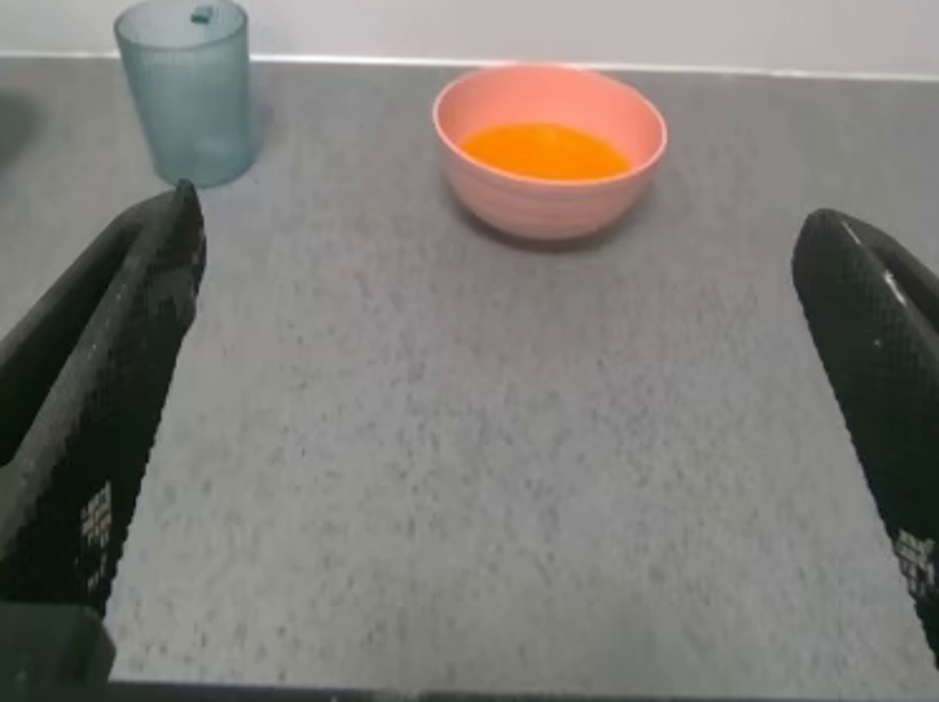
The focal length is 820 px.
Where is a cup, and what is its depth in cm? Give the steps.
Location: (185, 89)
Edge pixels: (134, 96), (250, 87)
Size in pixels = sqrt((250 - 134)^2 + (96 - 87)^2) = 116 px
Real size ≈ 7.3 cm
Depth = focal length * real size / size in pixels = 820 * 7.3 / 116 = 51.6 cm
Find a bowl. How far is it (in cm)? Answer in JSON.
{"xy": [547, 152], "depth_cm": 56.9}
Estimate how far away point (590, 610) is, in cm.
34.4
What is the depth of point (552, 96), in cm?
57.8
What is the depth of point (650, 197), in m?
0.577
